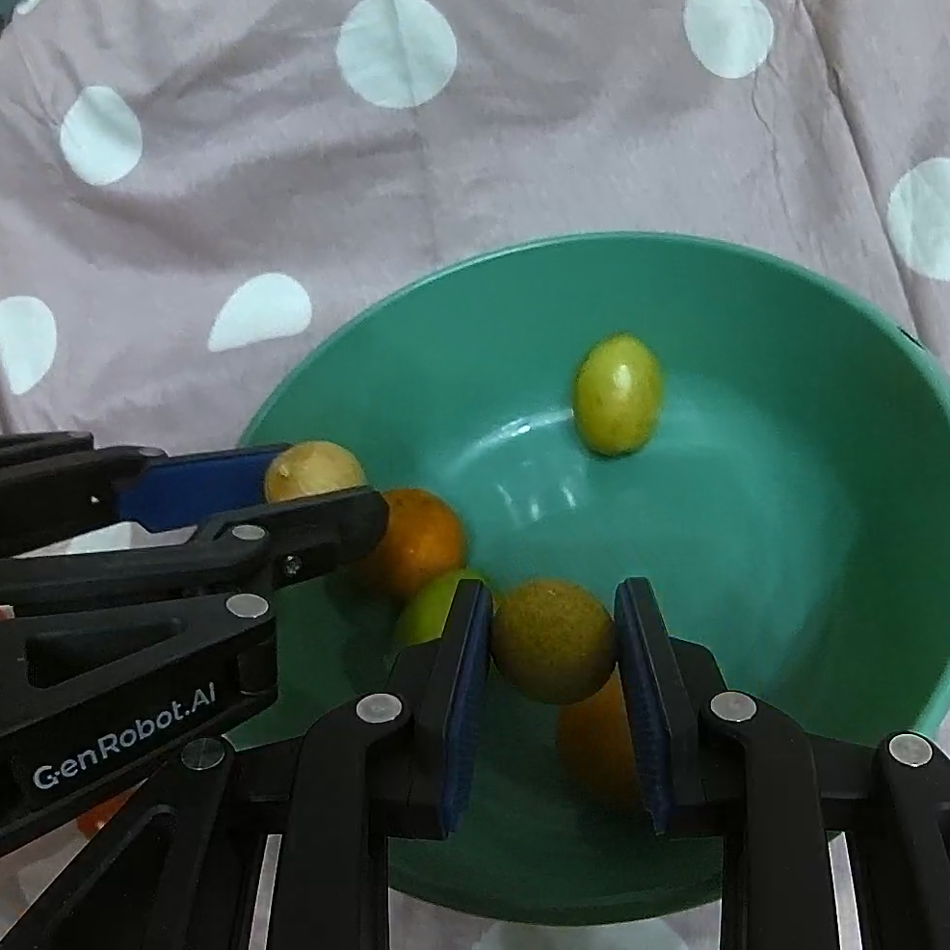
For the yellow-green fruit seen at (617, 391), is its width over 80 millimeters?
No
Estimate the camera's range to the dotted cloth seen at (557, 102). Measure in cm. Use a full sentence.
The z-distance from the camera to the dotted cloth seen at (557, 102) is 29.8 centimeters.
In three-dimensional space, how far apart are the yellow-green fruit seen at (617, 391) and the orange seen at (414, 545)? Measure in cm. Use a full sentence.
In the real scene, the yellow-green fruit seen at (617, 391) and the orange seen at (414, 545) are separated by 8.9 centimeters, point to point.
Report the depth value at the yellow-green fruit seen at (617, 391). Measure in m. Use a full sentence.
From the lens, the yellow-green fruit seen at (617, 391) is about 0.212 meters away.
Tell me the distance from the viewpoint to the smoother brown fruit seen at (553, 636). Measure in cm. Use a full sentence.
In this image, the depth of the smoother brown fruit seen at (553, 636) is roughly 10.8 centimeters.
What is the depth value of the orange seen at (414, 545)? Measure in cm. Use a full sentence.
The orange seen at (414, 545) appears at a camera distance of 18.6 centimeters.
